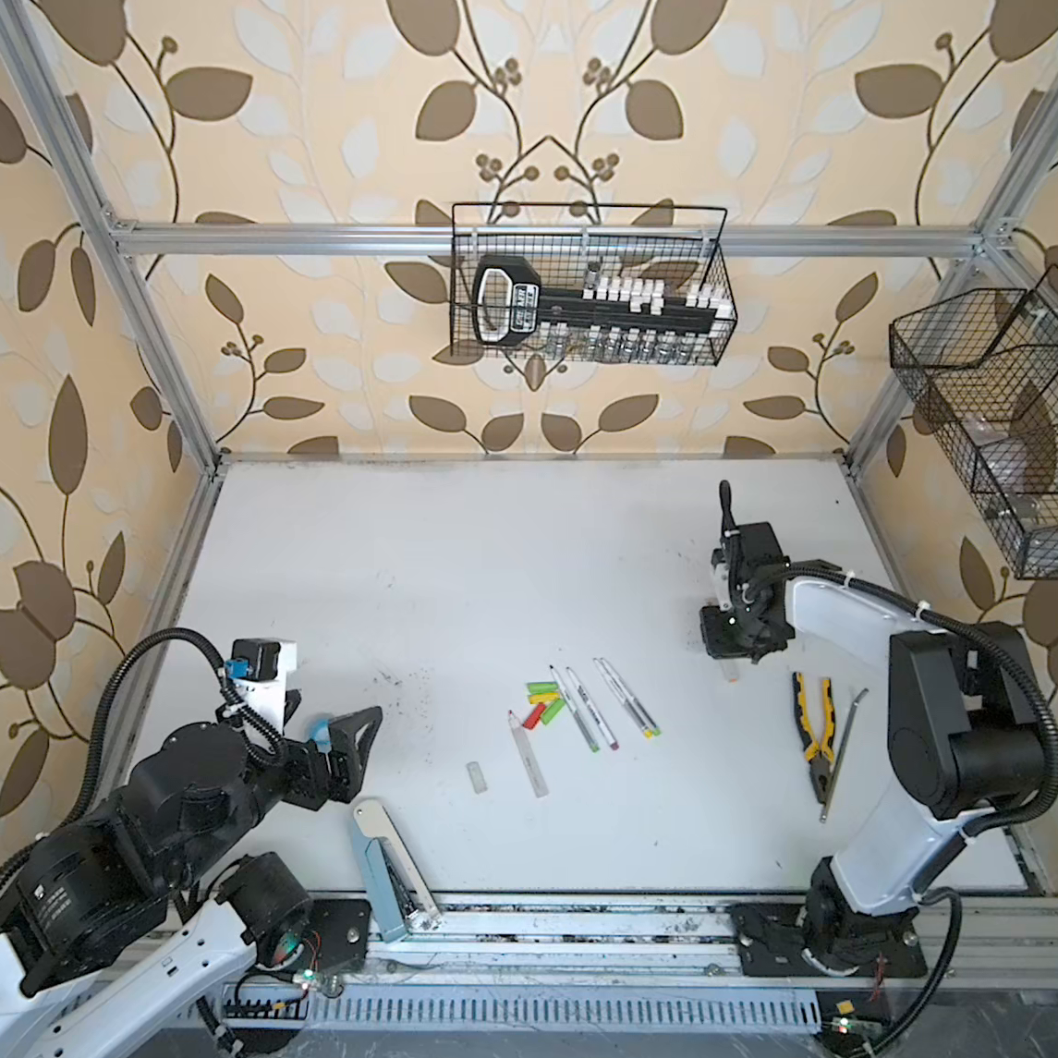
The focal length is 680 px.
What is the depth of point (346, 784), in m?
0.574
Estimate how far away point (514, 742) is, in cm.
90.9
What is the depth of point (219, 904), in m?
0.647
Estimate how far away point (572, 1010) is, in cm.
71.0
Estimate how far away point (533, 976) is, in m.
0.730
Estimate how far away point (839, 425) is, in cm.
121.9
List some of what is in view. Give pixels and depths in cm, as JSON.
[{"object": "yellow black pliers", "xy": [822, 753], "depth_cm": 86.7}, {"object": "blue white stapler", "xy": [403, 904], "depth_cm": 75.5}]
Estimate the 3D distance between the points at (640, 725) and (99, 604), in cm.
77.2
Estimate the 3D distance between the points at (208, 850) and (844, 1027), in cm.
68.2
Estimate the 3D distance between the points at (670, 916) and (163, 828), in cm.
58.6
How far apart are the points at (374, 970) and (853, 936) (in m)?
0.486
